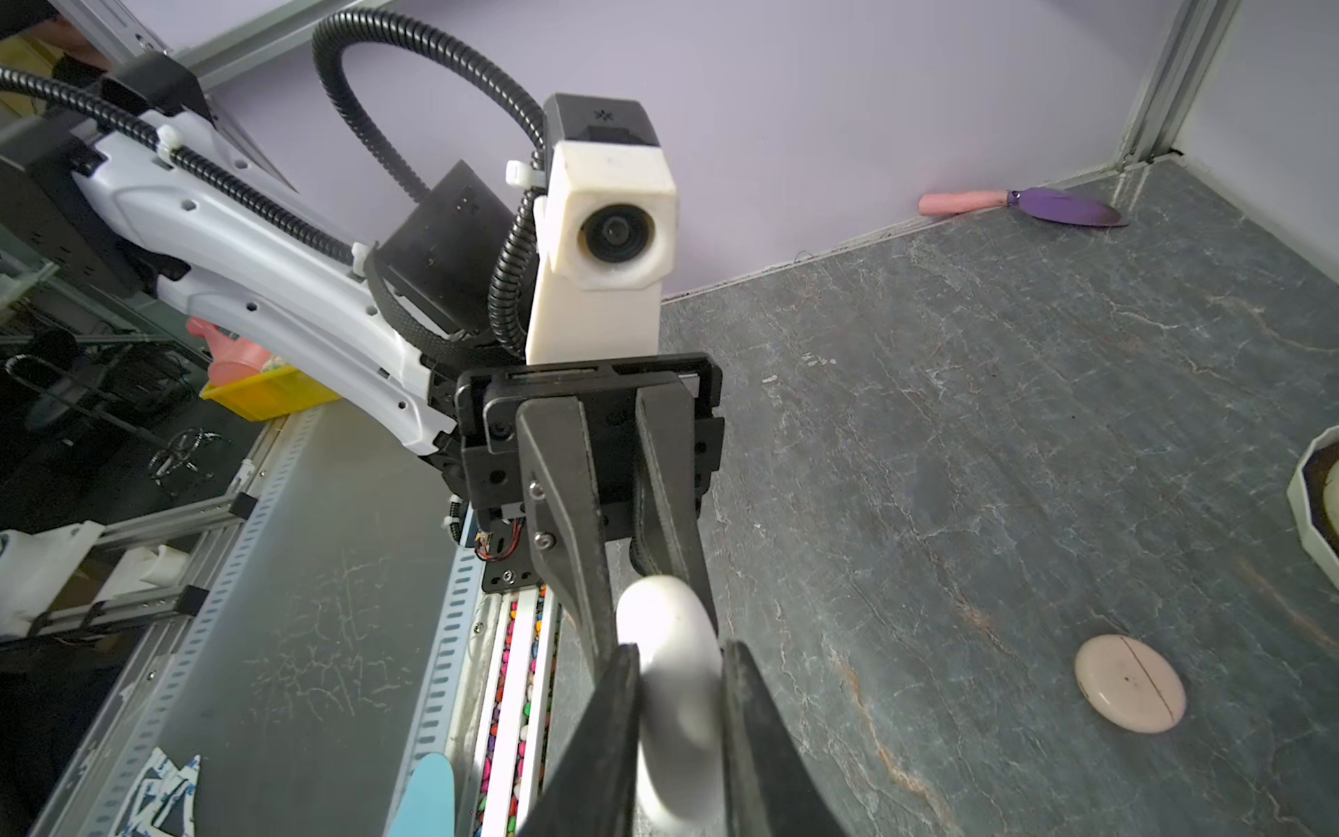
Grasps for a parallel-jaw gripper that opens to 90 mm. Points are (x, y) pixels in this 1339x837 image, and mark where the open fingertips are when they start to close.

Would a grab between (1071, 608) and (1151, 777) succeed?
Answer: Yes

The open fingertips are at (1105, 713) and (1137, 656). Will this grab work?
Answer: No

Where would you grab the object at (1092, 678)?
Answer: [[1075, 624], [1177, 753]]

